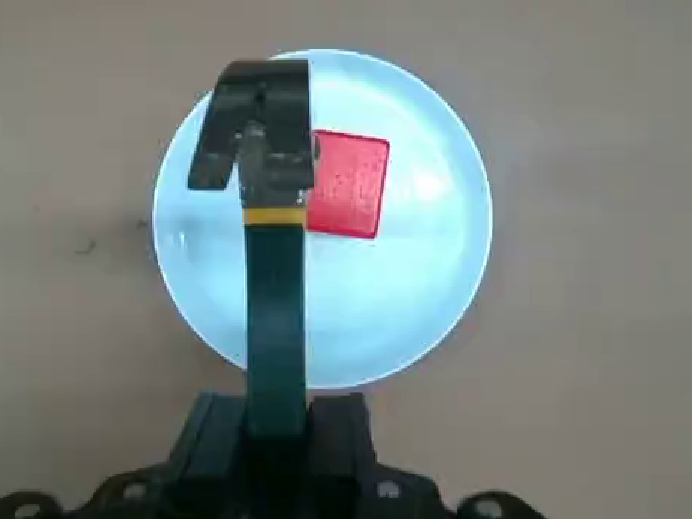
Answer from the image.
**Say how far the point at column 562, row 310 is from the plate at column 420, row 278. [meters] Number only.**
0.087

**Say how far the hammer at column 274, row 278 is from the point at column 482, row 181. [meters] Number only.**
0.222

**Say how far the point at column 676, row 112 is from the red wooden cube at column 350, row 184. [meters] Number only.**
0.202

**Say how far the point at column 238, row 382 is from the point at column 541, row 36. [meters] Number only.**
0.264

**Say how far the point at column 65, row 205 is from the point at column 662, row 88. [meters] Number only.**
0.350

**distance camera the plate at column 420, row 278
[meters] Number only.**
0.332

